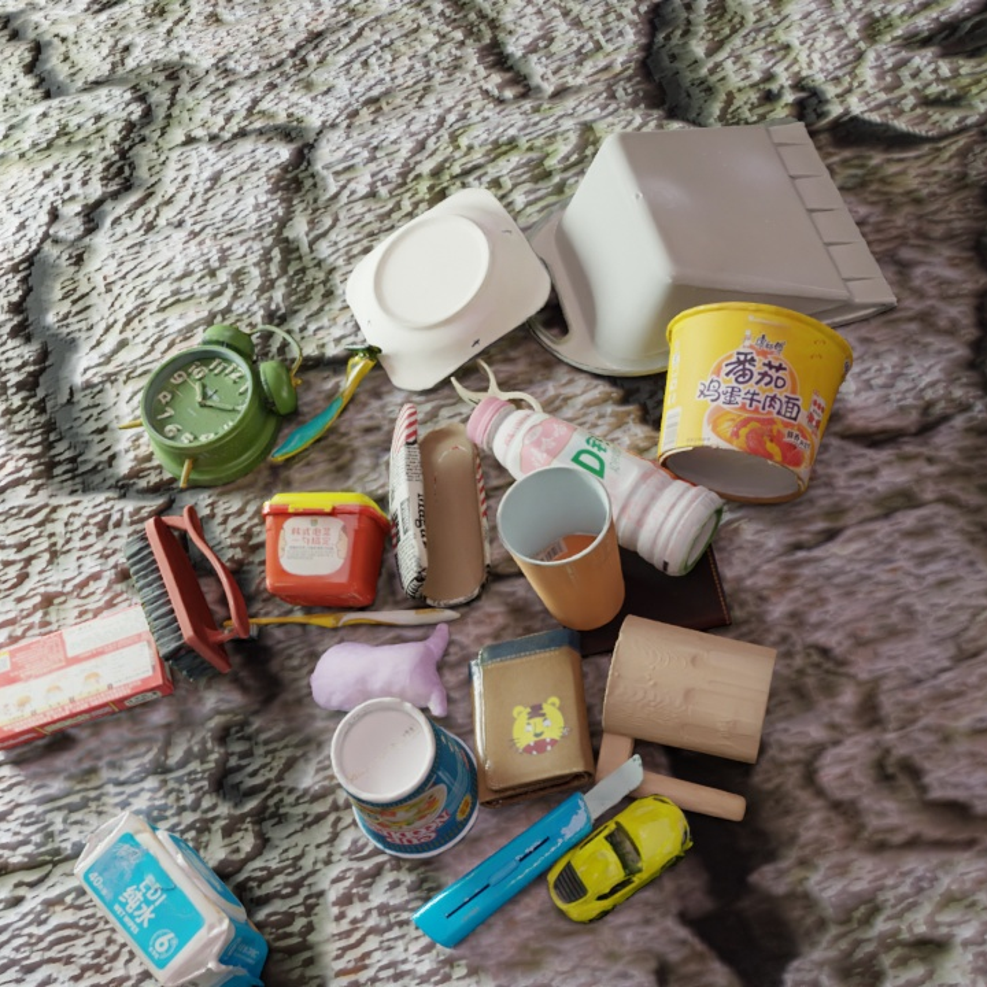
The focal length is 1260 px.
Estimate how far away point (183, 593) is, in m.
0.959
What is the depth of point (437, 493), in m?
0.932
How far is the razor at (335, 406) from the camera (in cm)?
106.5
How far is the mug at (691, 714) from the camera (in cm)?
86.1
